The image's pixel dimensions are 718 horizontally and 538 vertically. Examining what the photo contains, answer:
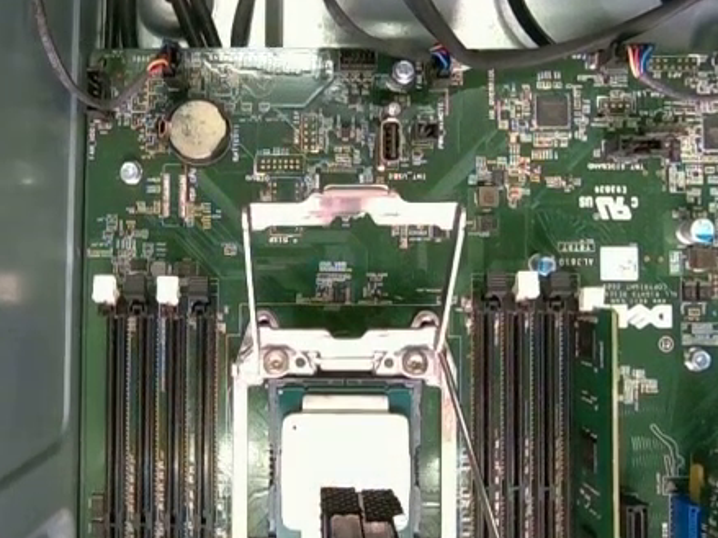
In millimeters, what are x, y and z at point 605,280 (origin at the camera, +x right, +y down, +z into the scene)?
(84, 4, 230)

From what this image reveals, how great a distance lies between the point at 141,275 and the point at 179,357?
0.106 feet

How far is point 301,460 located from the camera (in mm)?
214

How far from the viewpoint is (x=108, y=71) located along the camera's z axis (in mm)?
217

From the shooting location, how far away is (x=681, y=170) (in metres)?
0.231

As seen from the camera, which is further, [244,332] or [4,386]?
[244,332]

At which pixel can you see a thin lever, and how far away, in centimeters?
(475, 466), 21.8 centimeters

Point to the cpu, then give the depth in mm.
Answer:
(345,461), 215 mm

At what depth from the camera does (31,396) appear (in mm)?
185

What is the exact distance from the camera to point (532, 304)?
216mm

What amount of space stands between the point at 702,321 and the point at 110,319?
0.662ft

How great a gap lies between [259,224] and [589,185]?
11.5 centimetres

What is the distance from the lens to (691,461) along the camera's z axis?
0.231 m

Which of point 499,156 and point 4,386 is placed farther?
point 499,156

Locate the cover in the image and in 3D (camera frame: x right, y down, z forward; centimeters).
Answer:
(350, 213), at (-0.3, -1.9, 22.1)

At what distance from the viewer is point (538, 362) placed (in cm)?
22.4

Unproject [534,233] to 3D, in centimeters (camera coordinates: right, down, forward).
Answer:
(6.0, -1.3, 22.8)

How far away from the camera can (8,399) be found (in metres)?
0.171

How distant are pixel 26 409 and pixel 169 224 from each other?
2.92 inches

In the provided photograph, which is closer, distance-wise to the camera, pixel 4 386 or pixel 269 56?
pixel 4 386
